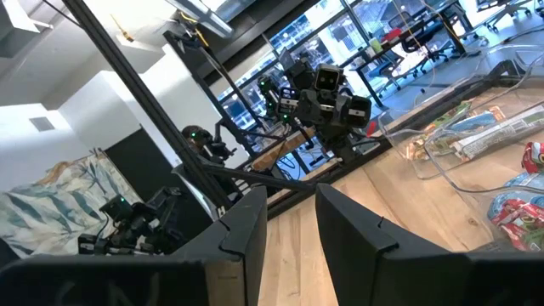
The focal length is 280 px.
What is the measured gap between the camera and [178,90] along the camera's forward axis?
358.3 cm

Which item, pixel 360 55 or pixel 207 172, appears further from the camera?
pixel 360 55

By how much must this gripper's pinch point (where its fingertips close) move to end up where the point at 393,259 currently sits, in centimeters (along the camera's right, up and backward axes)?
(1.4, -0.3, 5.4)

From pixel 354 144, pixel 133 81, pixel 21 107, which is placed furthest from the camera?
pixel 21 107

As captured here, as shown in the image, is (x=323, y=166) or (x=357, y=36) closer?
(x=323, y=166)

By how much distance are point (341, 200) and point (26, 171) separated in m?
3.695

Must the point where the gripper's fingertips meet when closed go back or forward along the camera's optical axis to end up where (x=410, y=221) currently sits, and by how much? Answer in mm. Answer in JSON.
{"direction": "forward", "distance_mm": 309}

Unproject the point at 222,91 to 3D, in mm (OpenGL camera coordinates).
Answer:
(-651, 826, -3812)

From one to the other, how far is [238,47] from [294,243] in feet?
13.497

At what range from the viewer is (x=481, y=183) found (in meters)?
0.396

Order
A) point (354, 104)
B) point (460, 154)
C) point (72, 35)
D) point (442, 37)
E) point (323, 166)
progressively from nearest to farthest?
point (460, 154) → point (354, 104) → point (323, 166) → point (72, 35) → point (442, 37)

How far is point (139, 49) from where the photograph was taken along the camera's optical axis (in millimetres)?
3382

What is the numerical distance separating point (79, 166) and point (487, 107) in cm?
311.5

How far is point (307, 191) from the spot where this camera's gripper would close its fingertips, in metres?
0.656

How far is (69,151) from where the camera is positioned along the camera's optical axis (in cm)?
328.0

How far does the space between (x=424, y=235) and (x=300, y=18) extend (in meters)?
4.380

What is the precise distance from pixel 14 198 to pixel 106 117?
1361mm

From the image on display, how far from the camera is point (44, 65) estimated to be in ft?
9.679

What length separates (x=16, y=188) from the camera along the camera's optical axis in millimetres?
2303

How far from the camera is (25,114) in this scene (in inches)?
123.02

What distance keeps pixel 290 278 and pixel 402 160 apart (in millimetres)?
350

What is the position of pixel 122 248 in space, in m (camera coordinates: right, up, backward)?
(-0.369, -0.244, -0.691)

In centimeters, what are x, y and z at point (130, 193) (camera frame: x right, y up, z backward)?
(-152.3, -45.8, -301.8)

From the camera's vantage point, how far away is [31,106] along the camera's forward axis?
127.03 inches

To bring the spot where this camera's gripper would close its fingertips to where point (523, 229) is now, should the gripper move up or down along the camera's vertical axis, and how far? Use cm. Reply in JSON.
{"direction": "down", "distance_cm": 5.9}

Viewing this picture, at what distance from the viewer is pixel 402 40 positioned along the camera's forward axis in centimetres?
406.6

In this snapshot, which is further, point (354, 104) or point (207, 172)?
point (207, 172)
